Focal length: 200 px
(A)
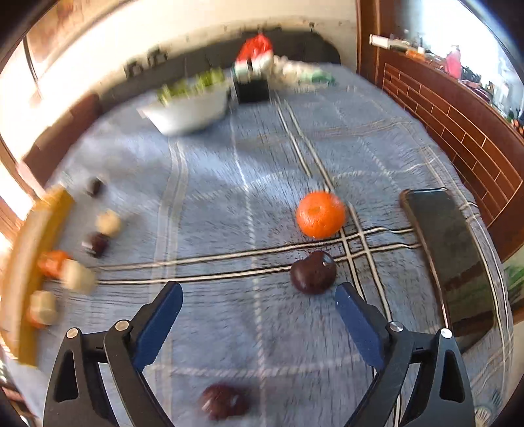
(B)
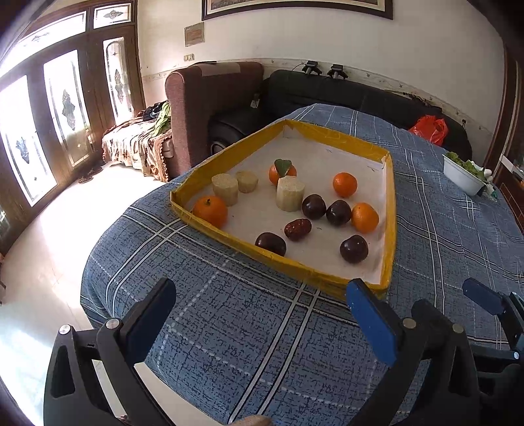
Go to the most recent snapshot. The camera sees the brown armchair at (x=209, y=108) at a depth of 48 in.
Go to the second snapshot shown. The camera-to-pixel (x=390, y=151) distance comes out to 16 in.
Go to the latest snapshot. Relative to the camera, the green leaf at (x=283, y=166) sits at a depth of 10 in.
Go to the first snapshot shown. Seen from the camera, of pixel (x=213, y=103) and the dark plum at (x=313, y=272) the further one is pixel (x=213, y=103).
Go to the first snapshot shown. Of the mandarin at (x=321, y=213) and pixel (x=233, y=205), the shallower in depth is the mandarin at (x=321, y=213).
